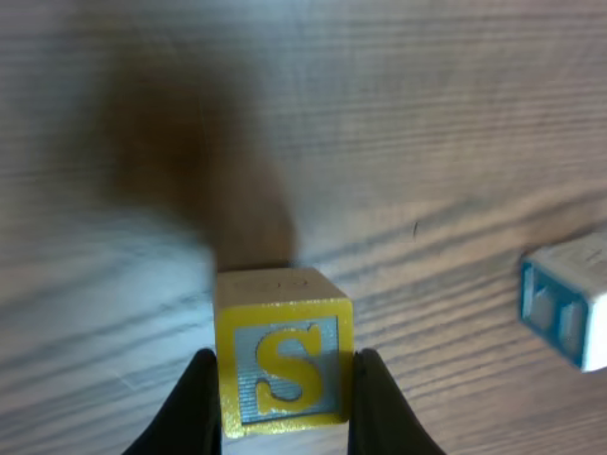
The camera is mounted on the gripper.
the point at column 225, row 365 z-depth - 86 millimeters.
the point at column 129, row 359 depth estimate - 127 millimeters.
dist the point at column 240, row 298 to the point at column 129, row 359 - 60 millimeters.
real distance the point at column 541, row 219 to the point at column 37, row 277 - 162 millimeters.
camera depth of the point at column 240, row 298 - 92 millimeters.
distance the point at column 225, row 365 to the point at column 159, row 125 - 62 millimeters.
